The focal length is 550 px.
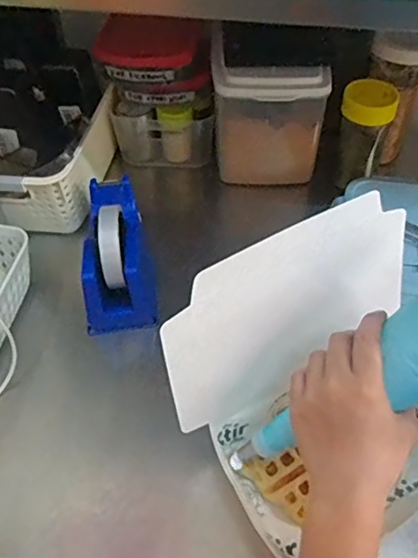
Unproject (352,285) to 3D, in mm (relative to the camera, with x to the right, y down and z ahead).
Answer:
(125, 5, 470)

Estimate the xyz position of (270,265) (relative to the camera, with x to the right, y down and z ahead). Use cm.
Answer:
(4.6, -1.1, 40.6)

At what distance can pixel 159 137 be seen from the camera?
710mm

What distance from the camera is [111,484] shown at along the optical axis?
0.50 m

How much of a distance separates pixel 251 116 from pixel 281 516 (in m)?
0.44

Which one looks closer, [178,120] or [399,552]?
[399,552]

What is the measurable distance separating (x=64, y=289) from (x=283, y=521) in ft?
1.25

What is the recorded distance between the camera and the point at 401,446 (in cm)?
37.5

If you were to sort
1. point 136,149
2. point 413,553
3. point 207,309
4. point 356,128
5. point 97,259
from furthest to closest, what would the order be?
point 136,149
point 356,128
point 97,259
point 413,553
point 207,309

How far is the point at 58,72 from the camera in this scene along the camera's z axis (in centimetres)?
68.4

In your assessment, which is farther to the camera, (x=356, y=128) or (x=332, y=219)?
(x=356, y=128)

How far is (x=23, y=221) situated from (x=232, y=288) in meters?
0.36

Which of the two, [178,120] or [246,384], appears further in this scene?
[178,120]

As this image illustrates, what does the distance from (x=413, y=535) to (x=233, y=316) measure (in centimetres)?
23.7

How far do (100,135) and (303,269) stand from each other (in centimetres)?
39.1

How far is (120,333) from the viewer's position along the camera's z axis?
59.1cm

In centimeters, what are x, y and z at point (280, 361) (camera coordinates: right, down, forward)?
(6.3, 7.1, 48.4)

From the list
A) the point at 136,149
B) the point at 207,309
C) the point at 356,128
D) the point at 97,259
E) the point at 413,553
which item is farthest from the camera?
the point at 136,149

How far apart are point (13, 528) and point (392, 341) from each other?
0.39 m

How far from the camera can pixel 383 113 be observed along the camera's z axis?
1.995 feet

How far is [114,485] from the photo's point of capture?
500mm

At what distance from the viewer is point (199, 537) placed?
46.9cm

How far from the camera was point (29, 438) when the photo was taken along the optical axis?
0.57 m
